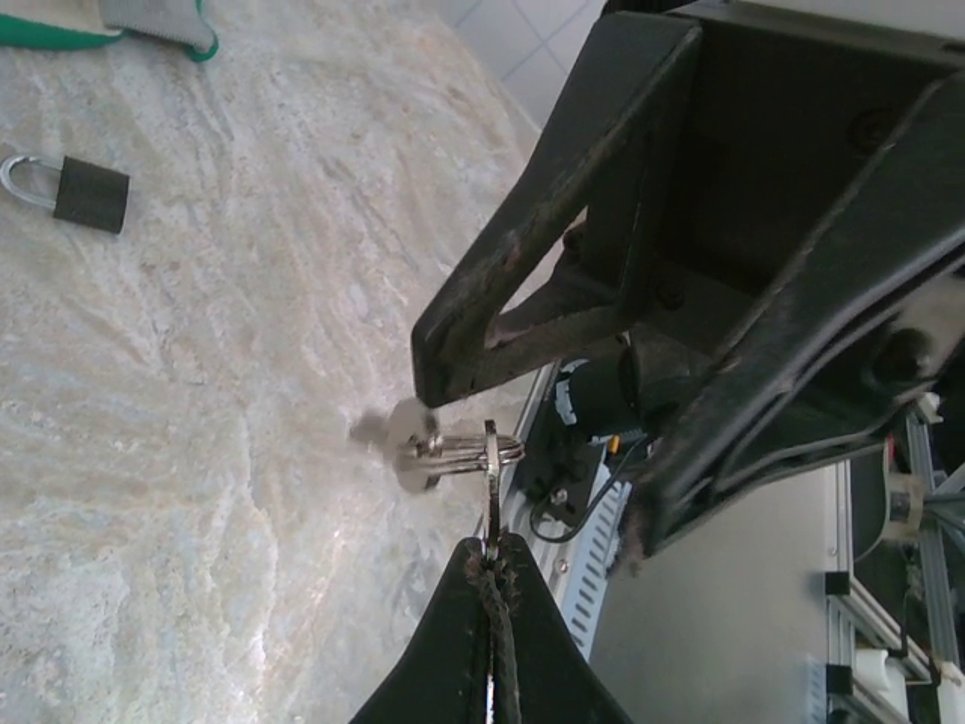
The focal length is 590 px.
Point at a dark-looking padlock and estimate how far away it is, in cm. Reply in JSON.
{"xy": [92, 192], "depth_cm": 28.6}
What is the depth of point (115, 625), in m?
0.25
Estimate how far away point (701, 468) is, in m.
0.07
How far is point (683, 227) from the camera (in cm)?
12.5
